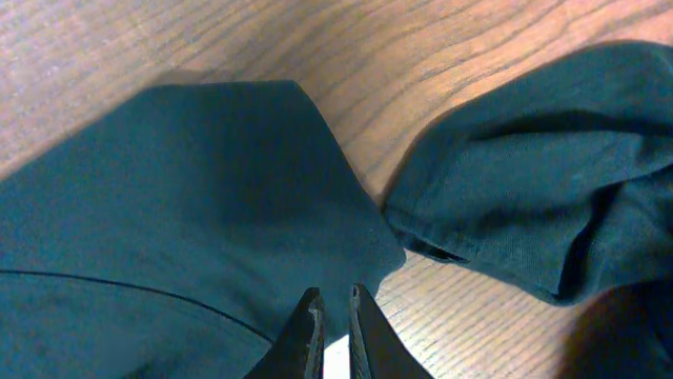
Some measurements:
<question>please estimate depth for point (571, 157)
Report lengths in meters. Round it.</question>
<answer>About 0.15 m</answer>
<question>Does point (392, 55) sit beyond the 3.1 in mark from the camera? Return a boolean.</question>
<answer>True</answer>
